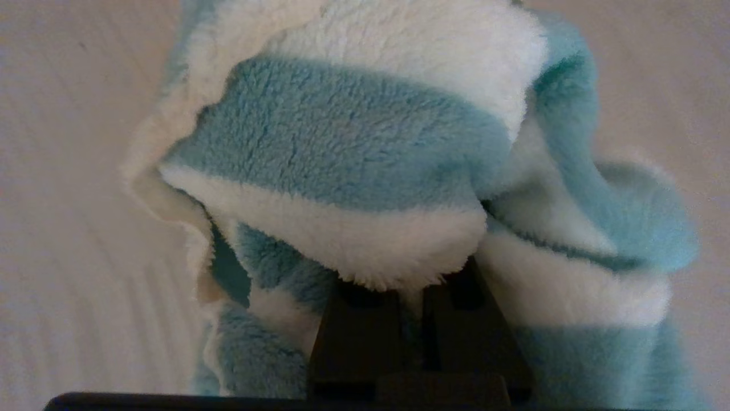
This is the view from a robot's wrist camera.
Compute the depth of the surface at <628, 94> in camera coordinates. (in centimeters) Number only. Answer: 19.5
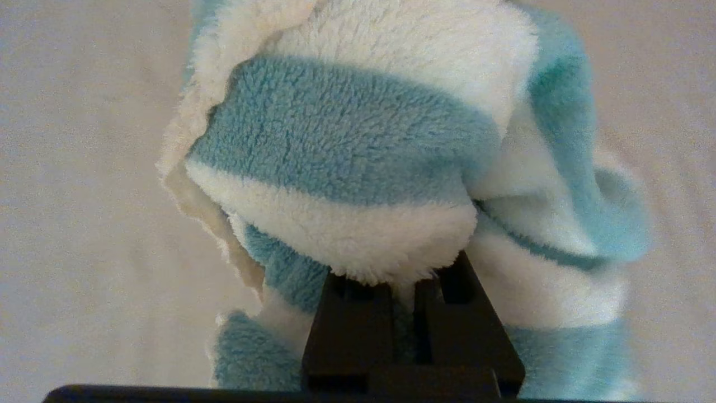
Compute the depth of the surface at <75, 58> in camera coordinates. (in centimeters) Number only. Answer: 23.1
